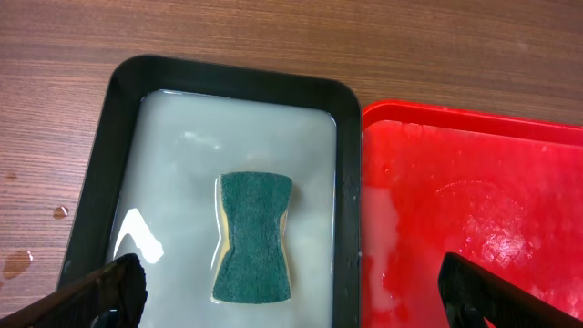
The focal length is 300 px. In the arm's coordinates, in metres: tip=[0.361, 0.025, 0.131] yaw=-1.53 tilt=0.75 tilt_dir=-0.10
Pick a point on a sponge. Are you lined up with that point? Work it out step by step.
Sponge: pixel (251, 279)
Going straight down, the gripper lands at: (269, 259)
Offset right in the image ≈ -0.011 m
Offset up in the image ≈ -0.013 m
Image right, in the arm's axes = (cos(yaw), sin(yaw)) = (cos(-1.53), sin(-1.53)) = (0.041, -0.999)
Image up, in the arm's axes = (-sin(yaw), cos(yaw)) = (0.999, 0.041)
Move = offset right · image right + offset up · image up = -0.011 · (0.041, -0.999) + (-0.013) · (0.999, 0.041) = (-0.013, 0.010) m
Goal = tip + move = (0.361, 0.025) + (-0.013, 0.010) = (0.348, 0.035) m
Distance to move = √((-0.013)² + 0.010²) = 0.016 m
Lined up (within 0.02 m)? 0.016 < 0.02, so yes
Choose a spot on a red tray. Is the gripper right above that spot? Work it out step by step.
Red tray: pixel (472, 174)
Going straight down, the gripper lands at: (269, 259)
Offset right in the image ≈ 0.190 m
Offset up in the image ≈ 0.075 m
Image right, in the arm's axes = (cos(yaw), sin(yaw)) = (cos(-1.53), sin(-1.53)) = (0.041, -0.999)
Image up, in the arm's axes = (-sin(yaw), cos(yaw)) = (0.999, 0.041)
Move = offset right · image right + offset up · image up = 0.190 · (0.041, -0.999) + 0.075 · (0.999, 0.041) = (0.083, -0.187) m
Goal = tip + move = (0.361, 0.025) + (0.083, -0.187) = (0.444, -0.162) m
Distance to move = √(0.083² + (-0.187)²) = 0.205 m
Lined up (within 0.02 m)? 0.205 ≥ 0.02, so no
